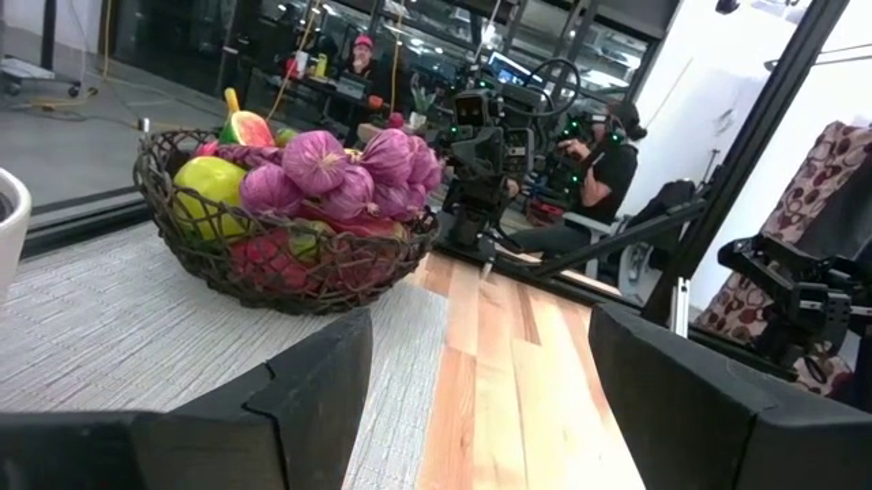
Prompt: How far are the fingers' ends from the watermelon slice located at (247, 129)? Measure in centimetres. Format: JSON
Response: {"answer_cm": 41.6}

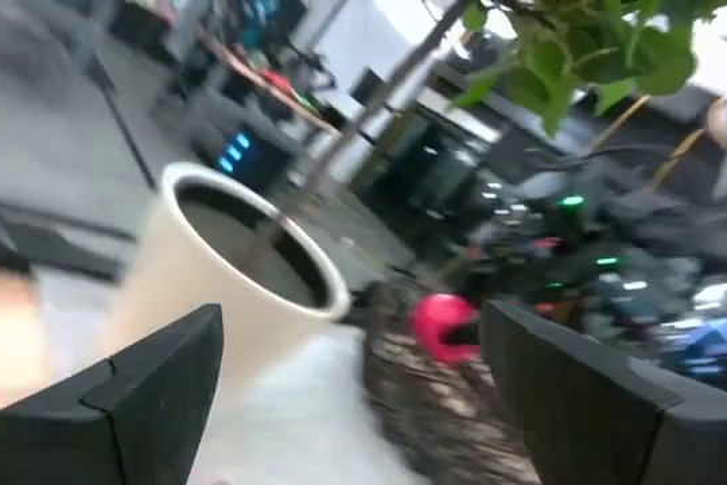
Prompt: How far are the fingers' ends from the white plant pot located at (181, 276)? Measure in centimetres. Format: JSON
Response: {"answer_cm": 13.7}

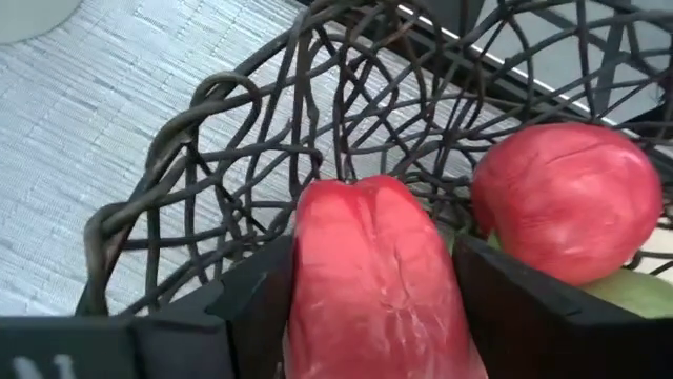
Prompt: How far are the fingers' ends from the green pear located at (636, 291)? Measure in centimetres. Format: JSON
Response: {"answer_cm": 12.5}

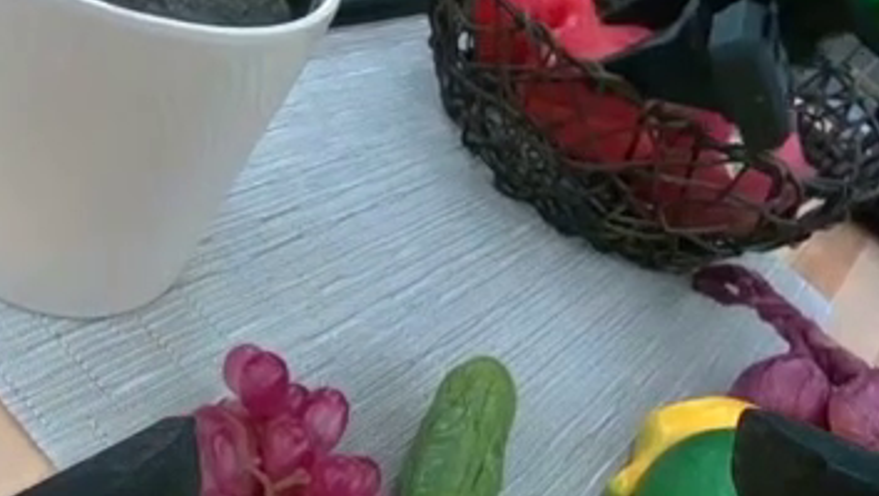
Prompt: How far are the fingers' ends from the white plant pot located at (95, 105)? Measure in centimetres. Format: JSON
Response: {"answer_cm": 16.1}

